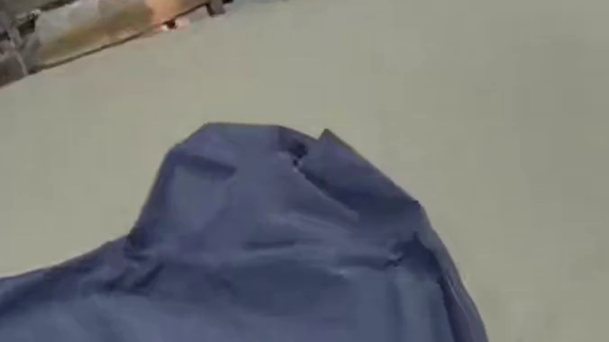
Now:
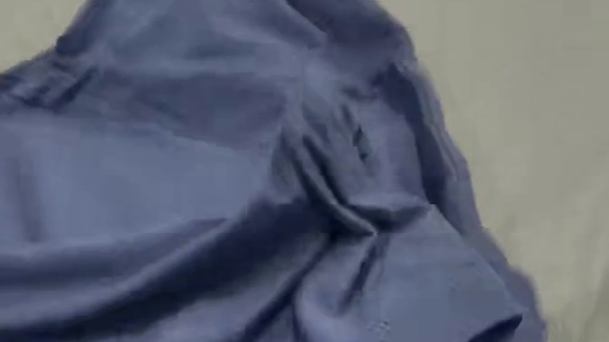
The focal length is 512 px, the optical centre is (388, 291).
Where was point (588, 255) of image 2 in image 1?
out of view
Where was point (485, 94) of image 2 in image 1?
[488, 238]
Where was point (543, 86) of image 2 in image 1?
[535, 220]
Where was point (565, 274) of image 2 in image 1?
out of view
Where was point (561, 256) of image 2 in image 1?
out of view
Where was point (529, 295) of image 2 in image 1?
out of view
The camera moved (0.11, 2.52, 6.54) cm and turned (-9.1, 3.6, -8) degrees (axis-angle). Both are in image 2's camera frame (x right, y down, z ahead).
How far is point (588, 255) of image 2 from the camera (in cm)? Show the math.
Same point in image 1: out of view, so can't triangulate
Depth by eye ≈ 19.6 cm
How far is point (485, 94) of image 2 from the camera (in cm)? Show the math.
Same point in image 1: (488, 238)
Lens distortion: too large to triangulate
Depth by eye ≈ 25.1 cm
